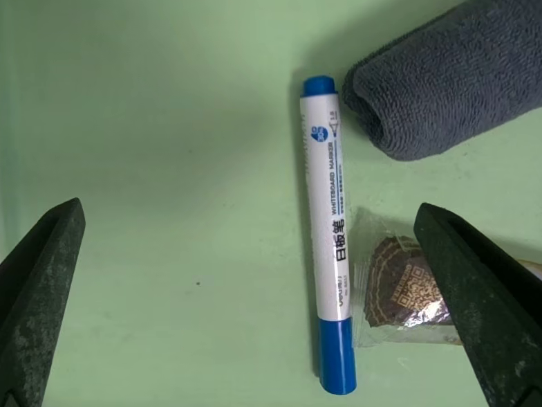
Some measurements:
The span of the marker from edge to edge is 1.5cm.
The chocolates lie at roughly 18.8cm from the camera.
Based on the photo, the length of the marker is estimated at 14.5cm.
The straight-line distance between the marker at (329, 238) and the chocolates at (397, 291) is 3.6cm.
